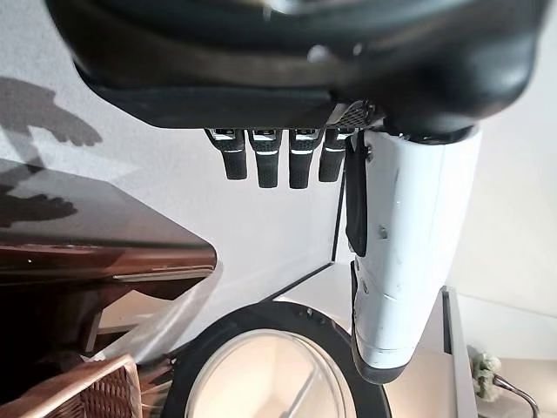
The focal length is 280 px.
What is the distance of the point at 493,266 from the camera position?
52.75 inches

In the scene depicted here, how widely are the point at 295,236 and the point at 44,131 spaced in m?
1.03

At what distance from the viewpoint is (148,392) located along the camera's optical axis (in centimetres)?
42.6

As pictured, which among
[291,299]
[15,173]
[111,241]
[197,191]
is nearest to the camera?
[111,241]

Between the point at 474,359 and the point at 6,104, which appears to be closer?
the point at 6,104

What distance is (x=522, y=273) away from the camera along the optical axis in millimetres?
1295

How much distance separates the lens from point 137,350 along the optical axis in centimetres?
73.2

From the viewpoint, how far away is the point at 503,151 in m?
1.22

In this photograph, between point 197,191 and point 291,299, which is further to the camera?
point 291,299

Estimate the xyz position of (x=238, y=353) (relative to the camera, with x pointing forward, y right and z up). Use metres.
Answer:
(0.565, -0.100, -0.300)

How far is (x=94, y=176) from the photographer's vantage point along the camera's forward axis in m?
0.59

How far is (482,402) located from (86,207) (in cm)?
161.3

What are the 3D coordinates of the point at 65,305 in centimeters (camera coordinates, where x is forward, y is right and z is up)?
(29.3, -23.3, -10.5)

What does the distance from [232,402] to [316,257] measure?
1.12m

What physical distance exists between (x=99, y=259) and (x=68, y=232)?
4.3cm

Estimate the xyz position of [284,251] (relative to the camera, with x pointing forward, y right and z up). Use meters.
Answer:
(1.304, -0.016, -0.216)

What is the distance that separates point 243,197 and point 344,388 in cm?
66.9

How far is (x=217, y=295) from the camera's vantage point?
96.4 cm

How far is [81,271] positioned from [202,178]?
57.0 cm

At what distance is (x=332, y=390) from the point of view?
45.5 cm

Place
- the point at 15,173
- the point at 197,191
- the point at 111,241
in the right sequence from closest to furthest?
the point at 111,241 < the point at 15,173 < the point at 197,191

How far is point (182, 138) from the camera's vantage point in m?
0.74

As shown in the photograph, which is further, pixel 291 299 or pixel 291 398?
pixel 291 299
